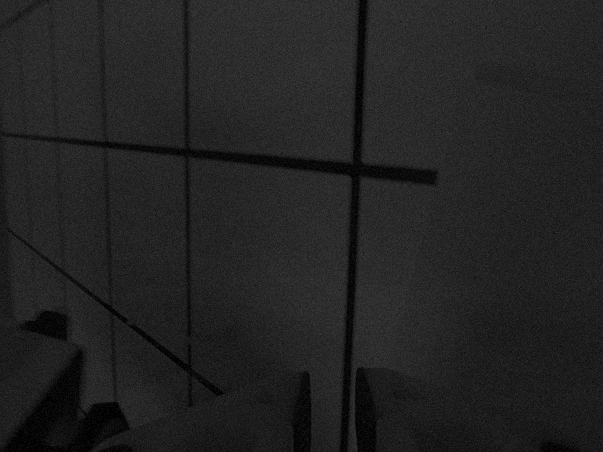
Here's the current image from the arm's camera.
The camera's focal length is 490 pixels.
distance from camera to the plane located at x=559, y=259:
9.6cm
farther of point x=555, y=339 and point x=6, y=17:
point x=6, y=17
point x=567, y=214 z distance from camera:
9.4cm
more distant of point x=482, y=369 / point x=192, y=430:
point x=482, y=369
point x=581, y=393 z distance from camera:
9.5cm
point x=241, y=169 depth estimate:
18.1cm
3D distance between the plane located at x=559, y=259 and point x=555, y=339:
1.7cm
